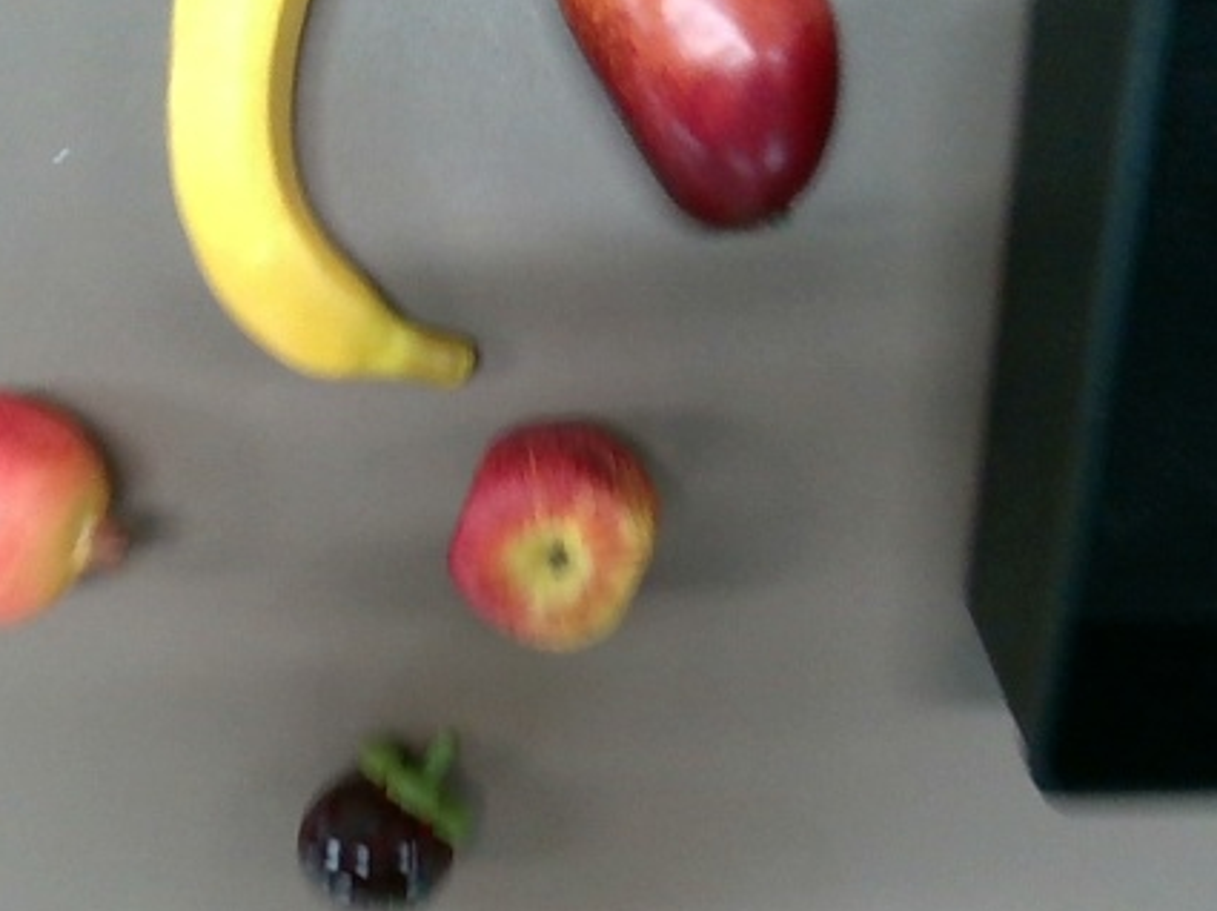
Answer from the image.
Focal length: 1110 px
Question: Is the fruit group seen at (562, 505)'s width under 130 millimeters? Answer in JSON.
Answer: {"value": true}

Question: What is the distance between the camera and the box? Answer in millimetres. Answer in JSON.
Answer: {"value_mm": 400}

